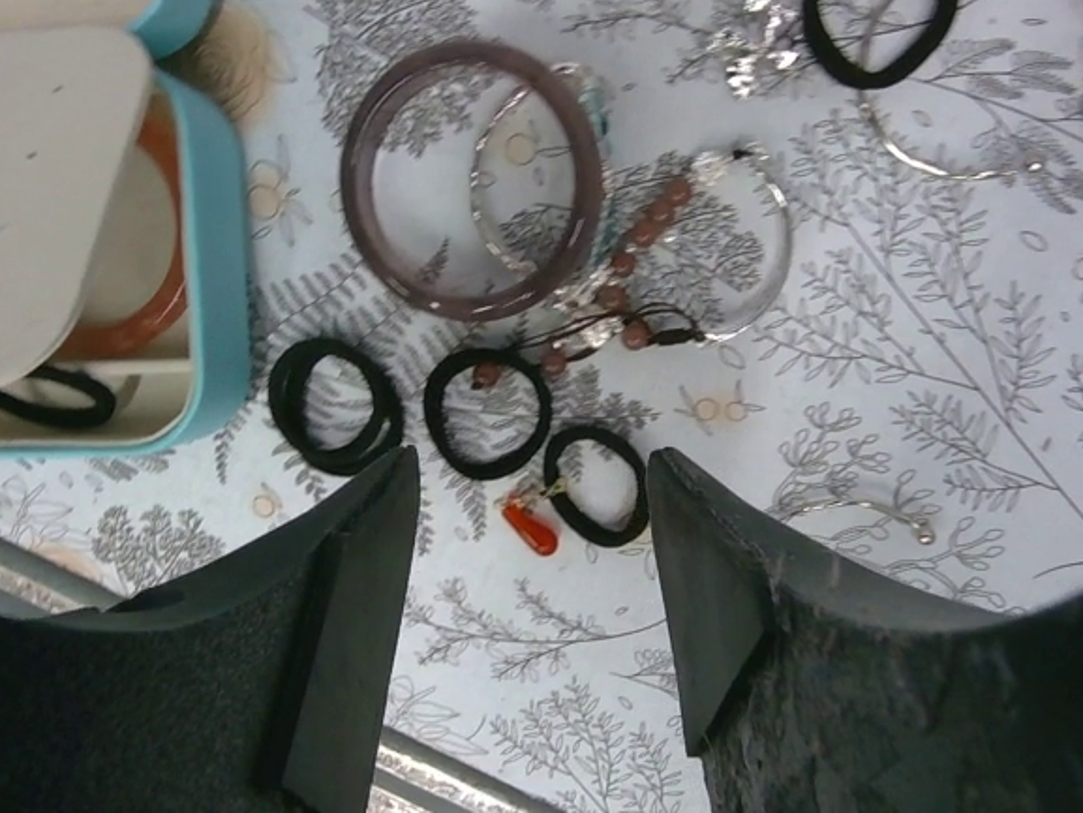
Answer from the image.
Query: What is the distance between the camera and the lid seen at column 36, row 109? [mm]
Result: 182
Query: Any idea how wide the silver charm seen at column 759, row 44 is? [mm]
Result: 23
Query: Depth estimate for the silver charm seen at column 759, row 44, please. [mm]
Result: 203
